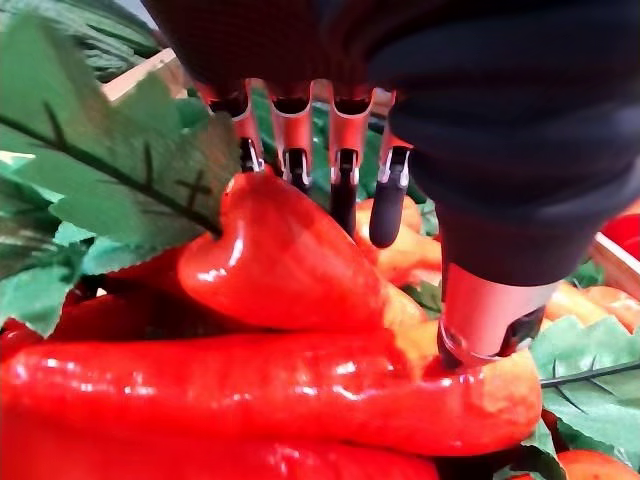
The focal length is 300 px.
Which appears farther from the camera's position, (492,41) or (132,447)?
(132,447)

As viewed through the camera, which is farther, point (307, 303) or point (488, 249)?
point (307, 303)

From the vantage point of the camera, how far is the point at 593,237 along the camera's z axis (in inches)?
2.45

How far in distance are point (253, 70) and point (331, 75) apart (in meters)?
0.019

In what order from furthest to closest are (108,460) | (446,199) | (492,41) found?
(108,460) > (446,199) > (492,41)

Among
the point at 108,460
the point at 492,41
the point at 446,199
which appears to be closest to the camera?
the point at 492,41

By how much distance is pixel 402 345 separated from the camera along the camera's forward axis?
0.343 ft

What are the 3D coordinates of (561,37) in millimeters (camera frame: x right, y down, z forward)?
(29, -26, 37)

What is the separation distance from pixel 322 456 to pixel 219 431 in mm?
34

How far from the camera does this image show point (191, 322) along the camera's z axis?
0.124 meters

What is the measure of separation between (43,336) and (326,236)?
0.326 ft

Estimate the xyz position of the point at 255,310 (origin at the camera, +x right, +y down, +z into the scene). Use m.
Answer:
(-0.025, 0.021, 0.103)

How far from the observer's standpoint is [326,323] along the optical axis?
0.365 feet

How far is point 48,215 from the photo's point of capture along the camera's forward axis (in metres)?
0.095

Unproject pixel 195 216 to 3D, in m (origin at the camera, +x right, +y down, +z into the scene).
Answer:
(-0.041, -0.010, 0.094)

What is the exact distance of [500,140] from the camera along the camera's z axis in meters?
0.048

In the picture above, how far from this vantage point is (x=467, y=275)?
0.234 feet

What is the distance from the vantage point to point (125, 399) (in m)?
0.097

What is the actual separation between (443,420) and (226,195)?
10.1 centimetres

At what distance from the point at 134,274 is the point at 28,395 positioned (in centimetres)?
4.7

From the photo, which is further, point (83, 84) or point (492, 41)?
point (83, 84)

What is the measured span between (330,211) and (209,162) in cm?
6.9

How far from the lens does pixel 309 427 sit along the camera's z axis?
98 millimetres
